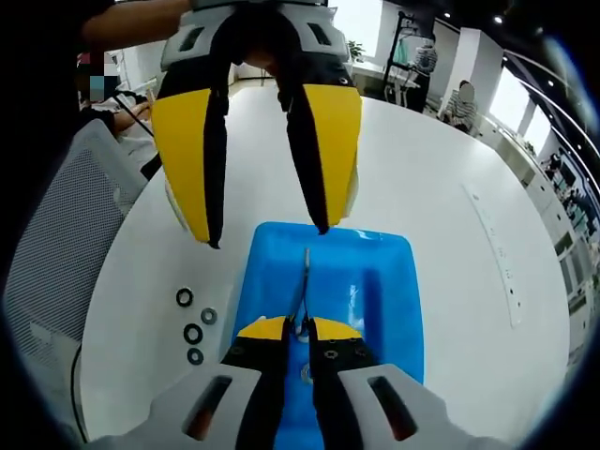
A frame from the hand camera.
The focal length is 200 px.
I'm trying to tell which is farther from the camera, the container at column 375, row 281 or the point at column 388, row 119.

My answer is the point at column 388, row 119.

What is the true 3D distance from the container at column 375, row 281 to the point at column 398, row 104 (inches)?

~91.6 inches

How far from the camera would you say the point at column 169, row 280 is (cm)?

Estimated at 16.3 centimeters.

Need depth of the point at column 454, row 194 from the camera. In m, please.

About 0.278 meters.

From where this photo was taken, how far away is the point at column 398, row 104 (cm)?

Around 169.1 centimeters.

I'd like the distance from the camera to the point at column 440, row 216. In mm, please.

241 millimeters, roughly.

